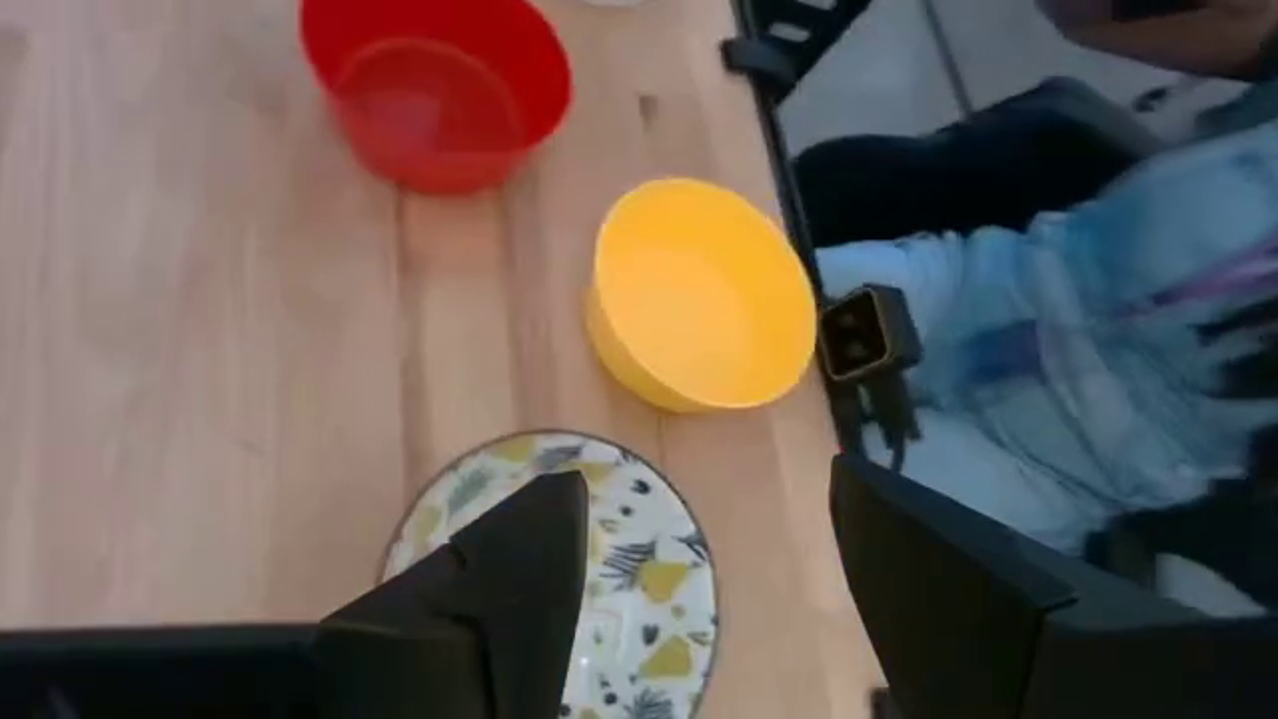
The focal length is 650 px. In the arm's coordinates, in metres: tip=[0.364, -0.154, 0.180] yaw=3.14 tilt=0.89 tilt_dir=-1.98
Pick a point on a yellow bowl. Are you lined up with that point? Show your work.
Yellow bowl: pixel (699, 300)
Where the gripper would land if it went straight down: (470, 593)
Error right in the picture ≈ 0.103 m
Error up in the picture ≈ 0.154 m
Picture right, in the arm's axes = (cos(yaw), sin(yaw)) = (cos(3.14), sin(3.14)) = (-1.000, 0.002)
Picture up, in the arm's axes = (-sin(yaw), cos(yaw)) = (-0.002, -1.000)
Move = error right × picture right + error up × picture up = 0.103 × (-1.000, 0.002) + 0.154 × (-0.002, -1.000) = (-0.103, -0.154) m
Target = tip + move = (0.364, -0.154) + (-0.103, -0.154) = (0.261, -0.308) m
Length of the move = √((-0.103)² + (-0.154)²) = 0.185 m
Lined up (within 0.02 m)? 0.185 ≥ 0.02, so no
